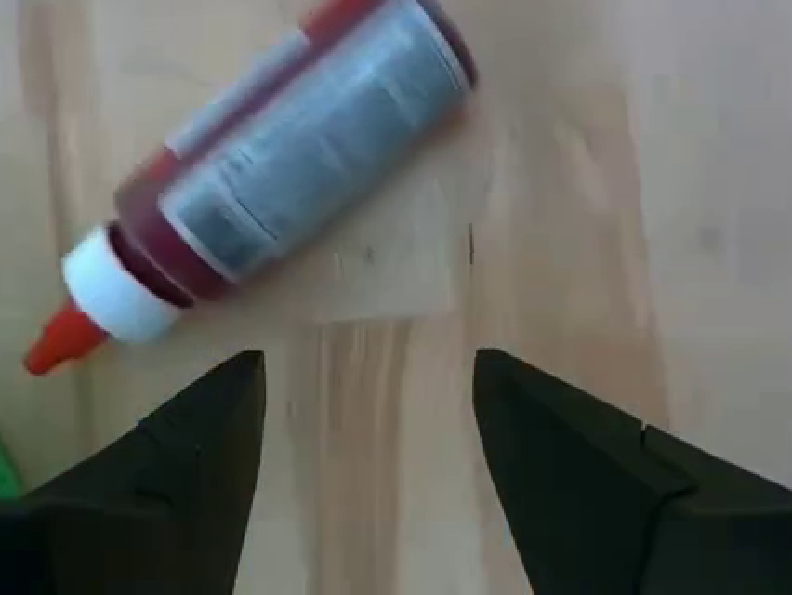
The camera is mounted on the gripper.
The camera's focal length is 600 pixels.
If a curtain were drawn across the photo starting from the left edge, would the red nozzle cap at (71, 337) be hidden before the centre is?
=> yes
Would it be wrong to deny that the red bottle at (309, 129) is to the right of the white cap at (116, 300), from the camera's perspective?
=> yes
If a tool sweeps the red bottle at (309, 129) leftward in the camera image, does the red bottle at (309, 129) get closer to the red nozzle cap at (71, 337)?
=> yes
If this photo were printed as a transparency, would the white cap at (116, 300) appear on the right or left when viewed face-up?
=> left
